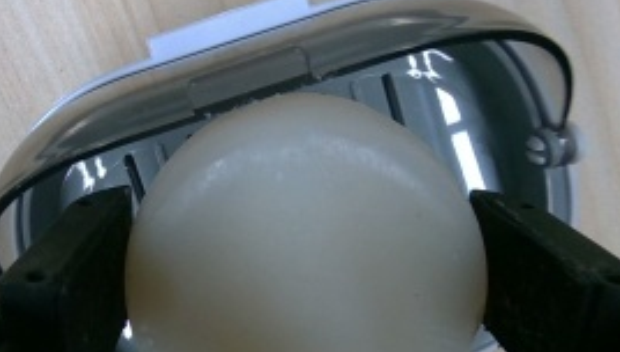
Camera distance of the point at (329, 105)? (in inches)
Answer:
3.1 inches
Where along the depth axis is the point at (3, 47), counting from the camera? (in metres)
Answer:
0.136 metres
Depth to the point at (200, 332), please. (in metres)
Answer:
0.078 metres
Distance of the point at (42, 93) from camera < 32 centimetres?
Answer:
Yes
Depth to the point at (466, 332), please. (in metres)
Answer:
0.084 metres
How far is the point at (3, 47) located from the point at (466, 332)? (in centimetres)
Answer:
13.9 centimetres
